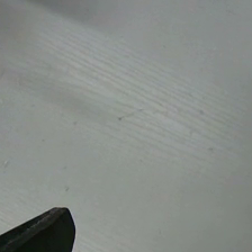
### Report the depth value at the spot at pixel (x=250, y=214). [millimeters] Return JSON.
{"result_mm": 324}

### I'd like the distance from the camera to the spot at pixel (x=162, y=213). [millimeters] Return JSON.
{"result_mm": 337}

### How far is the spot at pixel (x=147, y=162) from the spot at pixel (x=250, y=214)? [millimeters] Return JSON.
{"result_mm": 88}

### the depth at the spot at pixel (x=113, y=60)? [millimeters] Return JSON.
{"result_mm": 358}

